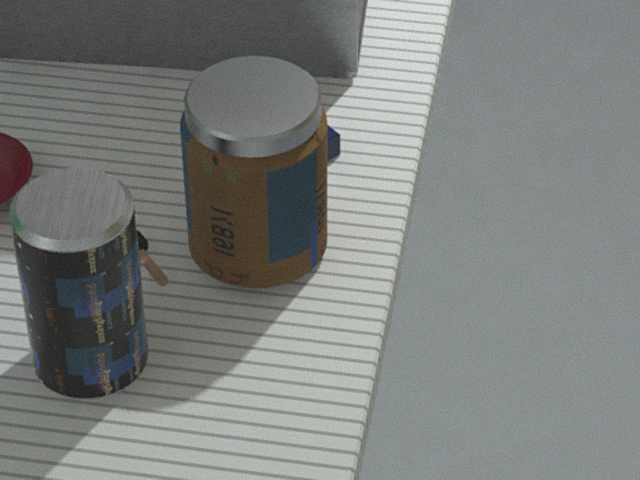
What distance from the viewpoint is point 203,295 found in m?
1.089

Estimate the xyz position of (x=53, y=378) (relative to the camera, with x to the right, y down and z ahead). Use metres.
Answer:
(-0.149, 0.077, 1.017)

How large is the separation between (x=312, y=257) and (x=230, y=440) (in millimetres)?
138

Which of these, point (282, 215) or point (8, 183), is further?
point (8, 183)

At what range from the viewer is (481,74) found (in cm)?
244.5

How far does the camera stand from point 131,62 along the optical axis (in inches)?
49.17

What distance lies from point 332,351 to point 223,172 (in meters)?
0.123

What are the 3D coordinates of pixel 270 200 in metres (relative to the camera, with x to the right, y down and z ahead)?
(-0.028, -0.022, 1.039)

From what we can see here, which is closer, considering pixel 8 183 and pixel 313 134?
pixel 313 134

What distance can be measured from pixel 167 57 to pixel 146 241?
0.175 meters

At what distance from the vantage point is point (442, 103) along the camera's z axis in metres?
2.400

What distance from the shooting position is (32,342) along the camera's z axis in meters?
1.014

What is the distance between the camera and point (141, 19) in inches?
47.69

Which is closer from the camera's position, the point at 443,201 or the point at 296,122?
the point at 296,122

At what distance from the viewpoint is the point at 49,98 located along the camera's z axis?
1228mm

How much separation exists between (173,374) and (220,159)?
0.126 m

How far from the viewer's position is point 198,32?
121.6 centimetres
